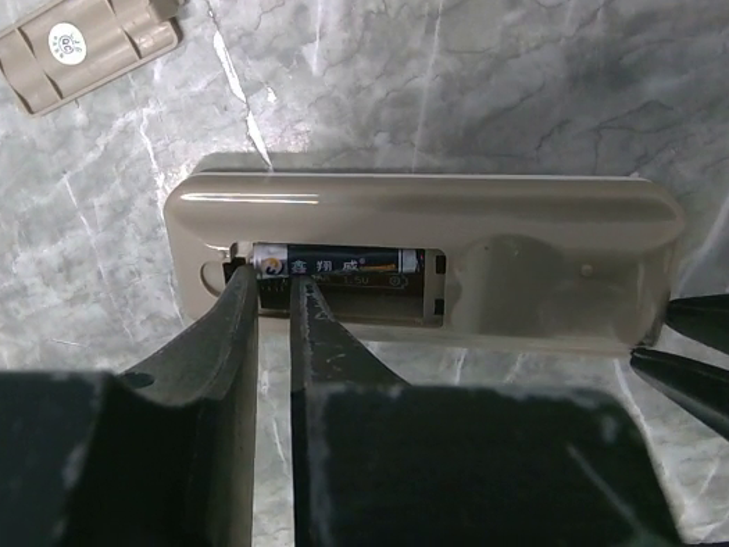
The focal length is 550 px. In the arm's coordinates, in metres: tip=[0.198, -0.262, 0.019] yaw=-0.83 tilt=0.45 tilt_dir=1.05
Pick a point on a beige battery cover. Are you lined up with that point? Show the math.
Beige battery cover: at (110, 25)
Going straight down, the gripper lands at: (295, 247)
Offset right in the image: about -0.050 m
Offset up in the image: about 0.063 m
Image right, in the arm's axes = (cos(yaw), sin(yaw)) = (cos(-0.83), sin(-0.83)) = (0.675, -0.738)
Image up, in the arm's axes = (-sin(yaw), cos(yaw)) = (0.738, 0.675)
Move = offset right * image right + offset up * image up = -0.050 * (0.675, -0.738) + 0.063 * (0.738, 0.675) = (0.013, 0.079) m
Target = tip + move = (0.198, -0.262) + (0.013, 0.079) = (0.211, -0.183) m
Length of the move = sqrt(0.013^2 + 0.079^2) = 0.080 m
Lined up (within 0.02 m)? 0.080 >= 0.02, so no
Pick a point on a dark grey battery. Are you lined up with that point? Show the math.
Dark grey battery: at (277, 261)
Going straight down, the gripper lands at: (295, 247)
Offset right in the image: about -0.001 m
Offset up in the image: about 0.006 m (measured in the arm's xy plane; from this camera angle, the point appears below the landing spot)
Image right, in the arm's axes = (cos(yaw), sin(yaw)) = (cos(-0.83), sin(-0.83)) = (0.675, -0.738)
Image up, in the arm's axes = (-sin(yaw), cos(yaw)) = (0.738, 0.675)
Move = offset right * image right + offset up * image up = -0.001 * (0.675, -0.738) + 0.006 * (0.738, 0.675) = (0.004, 0.005) m
Target = tip + move = (0.198, -0.262) + (0.004, 0.005) = (0.202, -0.257) m
Length of the move = sqrt(0.004^2 + 0.005^2) = 0.006 m
Lined up (within 0.02 m)? 0.006 < 0.02, so yes
